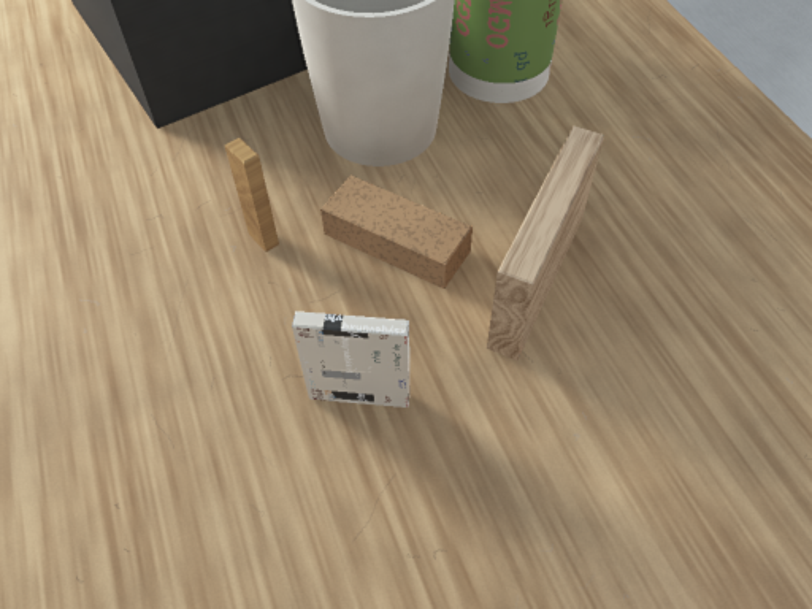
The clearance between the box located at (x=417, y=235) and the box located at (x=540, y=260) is 3 cm.
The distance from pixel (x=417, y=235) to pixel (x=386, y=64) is 9 cm.
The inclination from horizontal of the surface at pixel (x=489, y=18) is 90 degrees.
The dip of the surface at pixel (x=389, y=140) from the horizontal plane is 84 degrees.
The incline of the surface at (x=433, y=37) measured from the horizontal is 86 degrees.
